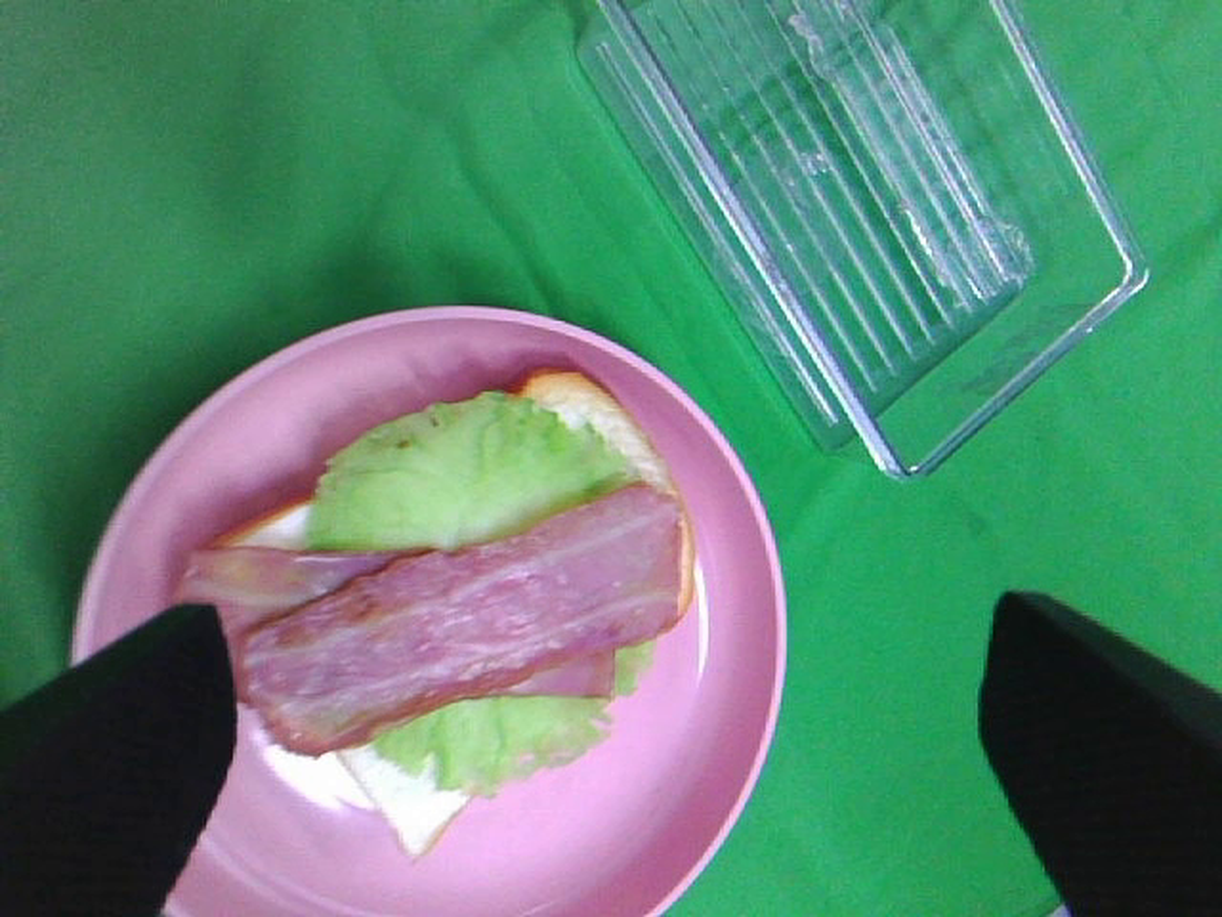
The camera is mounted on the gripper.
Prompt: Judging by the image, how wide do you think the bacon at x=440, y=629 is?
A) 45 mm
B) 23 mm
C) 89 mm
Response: A

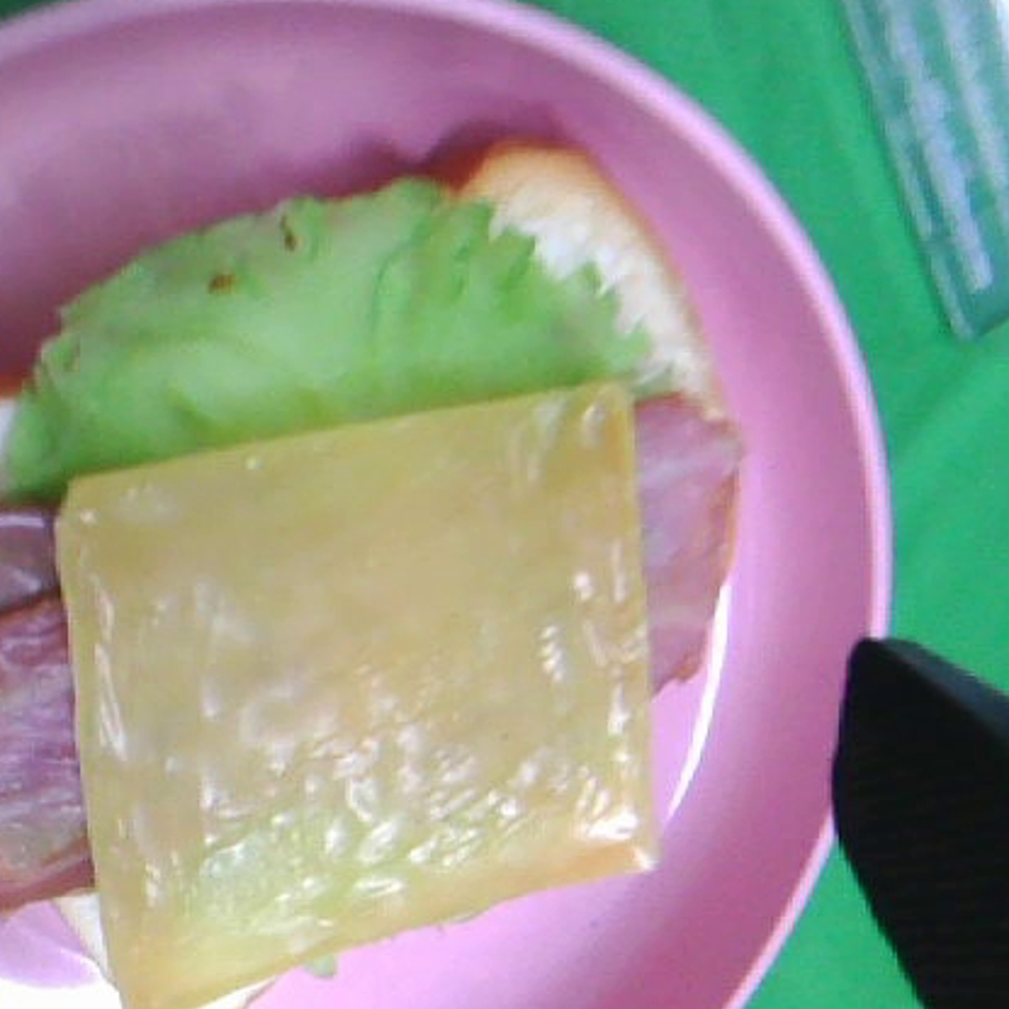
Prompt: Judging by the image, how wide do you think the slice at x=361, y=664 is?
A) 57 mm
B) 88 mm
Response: B

